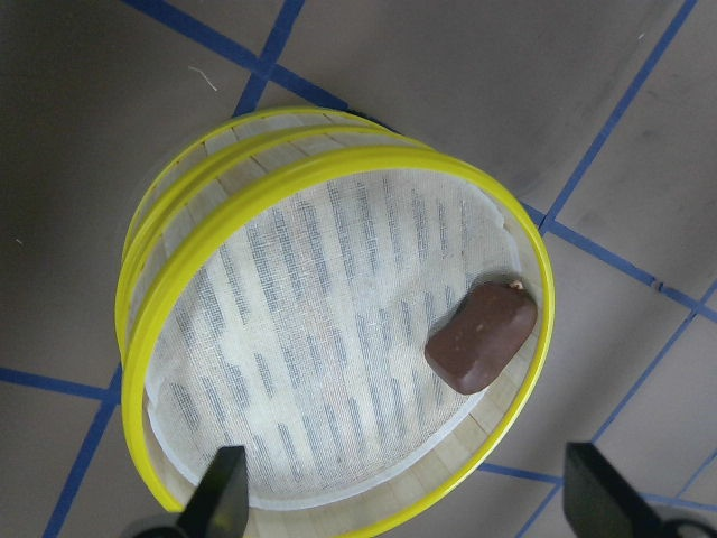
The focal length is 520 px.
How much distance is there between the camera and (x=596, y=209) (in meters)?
0.417

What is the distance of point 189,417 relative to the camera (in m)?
0.263

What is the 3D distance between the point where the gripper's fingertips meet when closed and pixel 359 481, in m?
0.180

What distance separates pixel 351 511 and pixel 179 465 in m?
0.109

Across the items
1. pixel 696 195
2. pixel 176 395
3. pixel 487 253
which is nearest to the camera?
pixel 176 395

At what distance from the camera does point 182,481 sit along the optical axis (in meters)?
0.260

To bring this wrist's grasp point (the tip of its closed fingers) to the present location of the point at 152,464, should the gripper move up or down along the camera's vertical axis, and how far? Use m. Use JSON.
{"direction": "down", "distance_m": 0.030}

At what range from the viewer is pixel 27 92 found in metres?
0.259

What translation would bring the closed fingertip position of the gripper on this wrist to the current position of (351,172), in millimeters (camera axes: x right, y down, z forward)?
(-17, -96, 44)

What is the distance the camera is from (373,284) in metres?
0.274

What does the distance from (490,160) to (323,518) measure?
25.8cm

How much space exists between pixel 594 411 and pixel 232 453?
1.636 feet

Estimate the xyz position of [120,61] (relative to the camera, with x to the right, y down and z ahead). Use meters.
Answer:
(-0.125, -0.107, 0.266)

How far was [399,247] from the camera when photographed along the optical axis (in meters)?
0.269

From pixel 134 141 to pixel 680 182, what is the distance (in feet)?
1.377

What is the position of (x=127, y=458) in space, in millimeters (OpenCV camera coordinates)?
(-172, 139, 376)

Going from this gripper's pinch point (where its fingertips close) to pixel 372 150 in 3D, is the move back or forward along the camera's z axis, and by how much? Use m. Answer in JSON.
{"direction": "forward", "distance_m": 0.048}

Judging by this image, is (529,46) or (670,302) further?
(670,302)

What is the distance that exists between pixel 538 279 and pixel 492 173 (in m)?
0.121

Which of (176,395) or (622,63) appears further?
(622,63)

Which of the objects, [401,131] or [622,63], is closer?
[401,131]

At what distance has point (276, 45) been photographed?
287 millimetres

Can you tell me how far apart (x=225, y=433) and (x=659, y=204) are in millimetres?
389

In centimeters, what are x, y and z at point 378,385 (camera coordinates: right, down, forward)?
(0.9, 6.9, 30.6)

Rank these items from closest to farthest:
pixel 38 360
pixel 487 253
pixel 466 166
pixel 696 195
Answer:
pixel 466 166 → pixel 487 253 → pixel 38 360 → pixel 696 195

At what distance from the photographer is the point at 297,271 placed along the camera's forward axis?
25.4 cm

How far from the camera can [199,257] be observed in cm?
19.4
